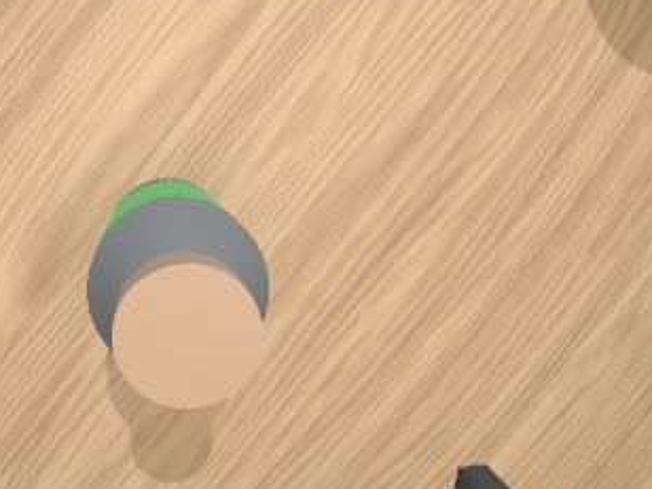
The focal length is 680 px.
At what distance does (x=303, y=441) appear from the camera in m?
0.283

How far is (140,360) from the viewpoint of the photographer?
0.127 meters

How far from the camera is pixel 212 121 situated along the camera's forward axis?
0.826ft

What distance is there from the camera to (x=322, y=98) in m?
0.261

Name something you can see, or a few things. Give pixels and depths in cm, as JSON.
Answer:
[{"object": "bottle", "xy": [180, 297], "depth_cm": 12.7}]
